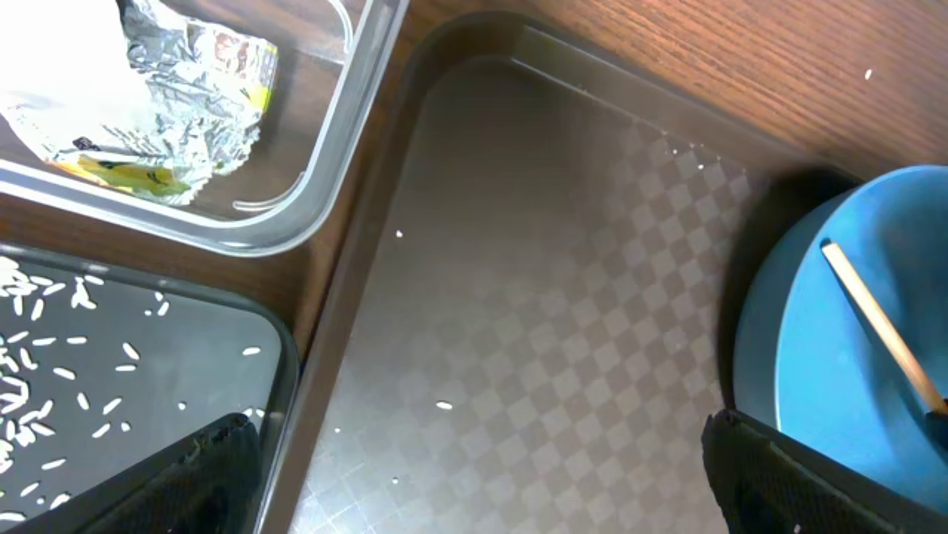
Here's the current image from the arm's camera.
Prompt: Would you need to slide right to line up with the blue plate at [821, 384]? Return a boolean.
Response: True

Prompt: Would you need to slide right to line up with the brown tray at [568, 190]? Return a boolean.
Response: True

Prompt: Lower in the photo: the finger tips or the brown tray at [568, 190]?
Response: The finger tips.

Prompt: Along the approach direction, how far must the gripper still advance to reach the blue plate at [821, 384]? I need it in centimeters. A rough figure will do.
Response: 14 centimeters.

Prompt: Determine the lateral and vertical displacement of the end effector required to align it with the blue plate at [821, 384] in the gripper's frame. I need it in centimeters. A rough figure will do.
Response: Right: 19 centimeters, then down: 10 centimeters.

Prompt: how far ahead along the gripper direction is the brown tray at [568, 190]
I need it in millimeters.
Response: 151 millimeters.

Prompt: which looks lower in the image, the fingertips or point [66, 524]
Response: Point [66, 524].

